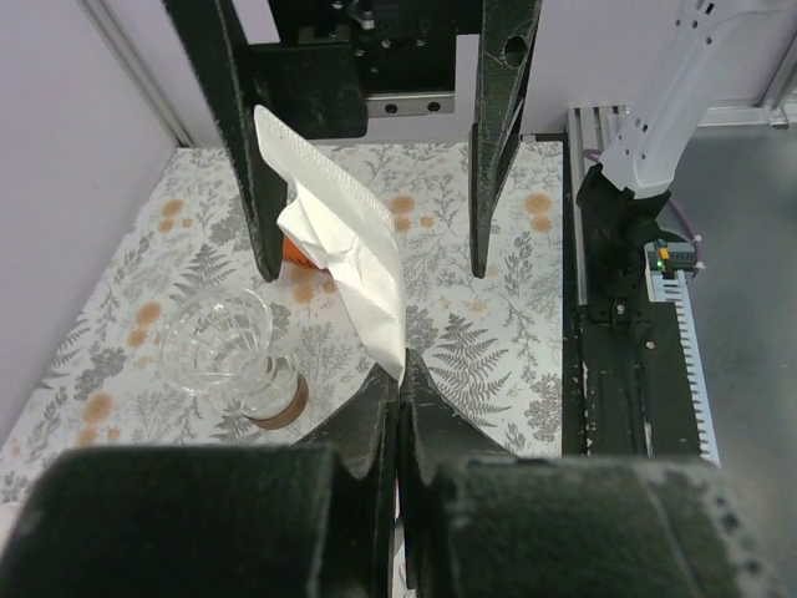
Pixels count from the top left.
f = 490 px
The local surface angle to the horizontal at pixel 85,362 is 0 degrees.
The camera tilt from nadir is 34 degrees.
